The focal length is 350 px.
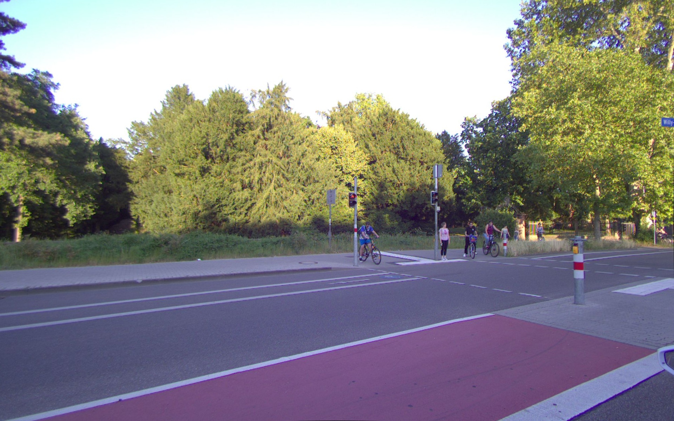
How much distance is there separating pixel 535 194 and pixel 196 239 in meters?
52.3

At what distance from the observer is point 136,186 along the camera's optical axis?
37.4 m

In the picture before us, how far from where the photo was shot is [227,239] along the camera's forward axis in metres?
16.9

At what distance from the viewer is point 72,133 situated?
34649 millimetres

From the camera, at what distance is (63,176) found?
38.1m

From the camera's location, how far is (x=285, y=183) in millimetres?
35611

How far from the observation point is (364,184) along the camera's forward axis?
132ft

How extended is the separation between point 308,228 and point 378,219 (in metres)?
8.57

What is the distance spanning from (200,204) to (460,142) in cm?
4514

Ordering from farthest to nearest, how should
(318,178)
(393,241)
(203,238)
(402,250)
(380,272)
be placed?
(318,178) → (393,241) → (402,250) → (203,238) → (380,272)

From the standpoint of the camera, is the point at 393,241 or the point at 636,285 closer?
the point at 636,285

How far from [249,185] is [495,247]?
92.8ft

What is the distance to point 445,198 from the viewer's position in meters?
39.4

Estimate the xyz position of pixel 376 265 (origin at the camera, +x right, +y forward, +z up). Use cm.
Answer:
(147, 1362, -196)

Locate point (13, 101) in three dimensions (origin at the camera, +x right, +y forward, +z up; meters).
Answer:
(-24.40, 25.87, 8.04)

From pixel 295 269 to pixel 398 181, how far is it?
28422 mm

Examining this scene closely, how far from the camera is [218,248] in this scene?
52.4 ft

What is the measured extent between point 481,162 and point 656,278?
43.1 metres

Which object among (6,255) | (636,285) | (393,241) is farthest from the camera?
(393,241)

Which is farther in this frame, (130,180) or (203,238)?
(130,180)

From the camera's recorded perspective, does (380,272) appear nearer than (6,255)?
Yes

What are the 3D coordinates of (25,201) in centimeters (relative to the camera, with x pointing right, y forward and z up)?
(-3742, 4116, 128)

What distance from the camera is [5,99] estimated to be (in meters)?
26.6
